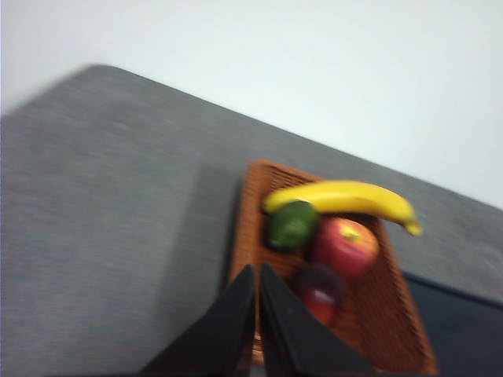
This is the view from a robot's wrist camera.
Q: lateral offset of the green fruit seen at (292, 224) from the end effector's fingertips. Answer in mm.
Answer: 40 mm right or so.
For the next grasp on the yellow banana seen at (327, 195), shift left or shift right?
Answer: Pretty sure it's right.
please estimate depth for the basket seen at (378, 321)
Answer in mm.
Answer: It's 383 mm away.
What is the depth value of the green fruit seen at (292, 224), in mm?
Answer: The depth is 414 mm.
What is the lateral distance, with direction, from the gripper tips to the basket seen at (378, 321), in mm?
Answer: Roughly 128 mm right for the basket seen at (378, 321).
In the camera on the hand, the basket seen at (378, 321) is how much up or down from the gripper center line, in mm?
Answer: Roughly 196 mm down.
How far should I advance the hand so its fingertips are level with the yellow banana seen at (327, 195), in mm?
Answer: 336 mm more.
